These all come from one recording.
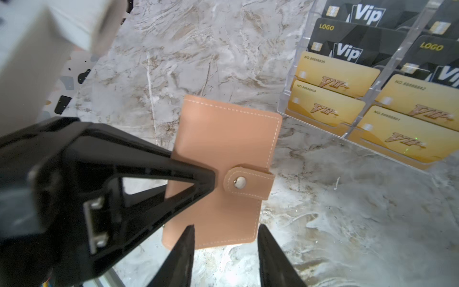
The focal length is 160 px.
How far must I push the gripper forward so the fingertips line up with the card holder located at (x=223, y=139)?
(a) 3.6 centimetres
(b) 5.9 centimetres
(a)
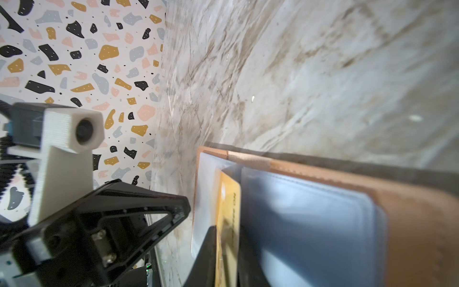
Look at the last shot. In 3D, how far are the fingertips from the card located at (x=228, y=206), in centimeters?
1.7 centimetres
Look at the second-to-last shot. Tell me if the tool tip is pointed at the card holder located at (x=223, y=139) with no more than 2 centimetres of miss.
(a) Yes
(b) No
(b)
